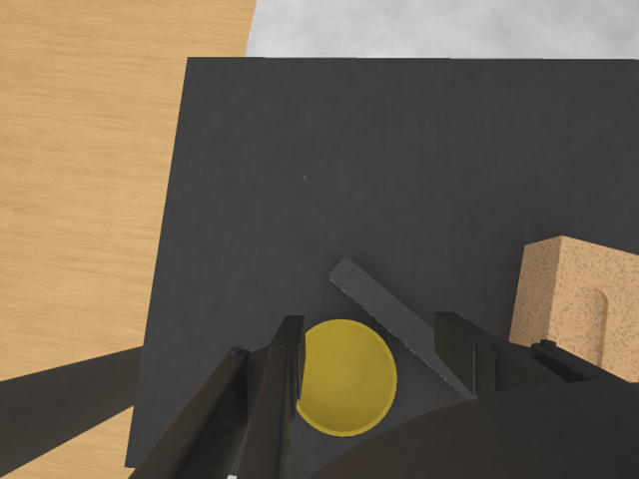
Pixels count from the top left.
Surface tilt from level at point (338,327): 48 degrees
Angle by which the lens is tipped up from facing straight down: 12 degrees
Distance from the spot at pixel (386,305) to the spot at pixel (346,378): 2.6 inches
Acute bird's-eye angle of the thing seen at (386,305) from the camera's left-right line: 41 degrees
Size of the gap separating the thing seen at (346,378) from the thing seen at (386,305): 0.3 inches
